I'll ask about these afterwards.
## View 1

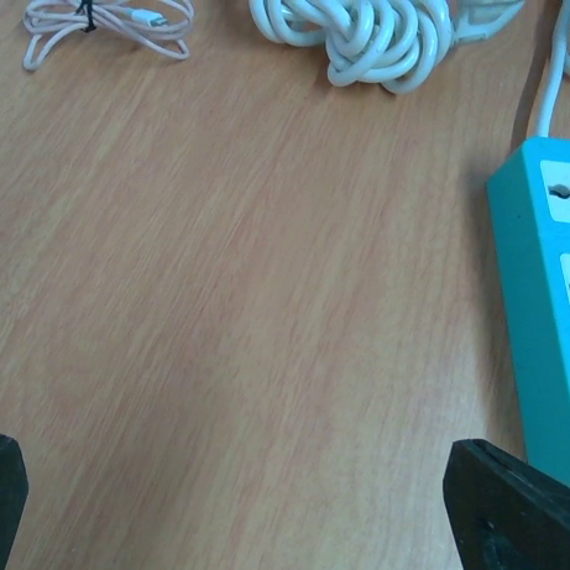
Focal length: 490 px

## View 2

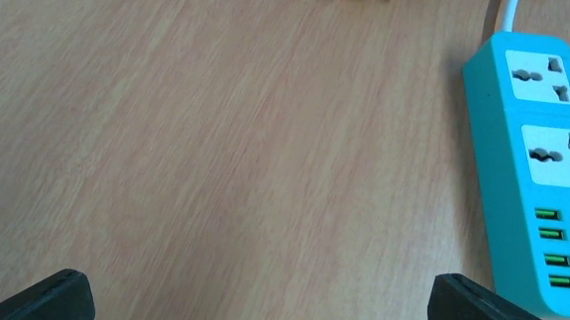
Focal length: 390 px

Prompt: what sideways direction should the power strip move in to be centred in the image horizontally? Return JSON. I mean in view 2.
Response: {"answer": "left"}

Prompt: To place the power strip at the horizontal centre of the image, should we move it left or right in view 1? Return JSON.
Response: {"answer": "left"}

